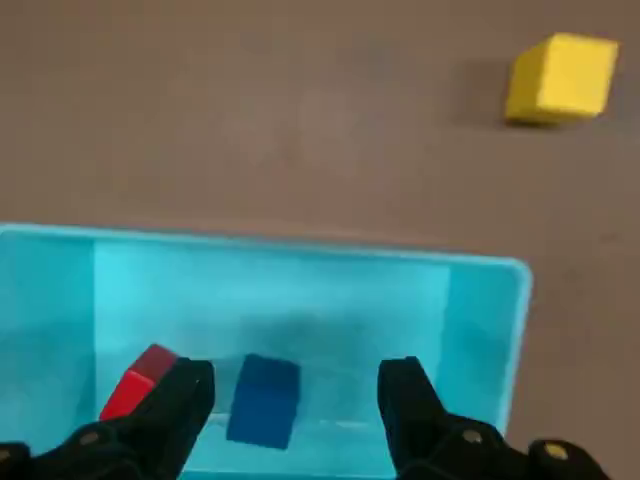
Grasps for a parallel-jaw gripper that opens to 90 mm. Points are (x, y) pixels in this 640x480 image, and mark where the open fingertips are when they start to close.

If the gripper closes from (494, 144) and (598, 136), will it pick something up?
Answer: No

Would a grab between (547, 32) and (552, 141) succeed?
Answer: Yes

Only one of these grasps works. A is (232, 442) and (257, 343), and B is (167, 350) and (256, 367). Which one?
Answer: A

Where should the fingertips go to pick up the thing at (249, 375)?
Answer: [[222, 388], [307, 406]]

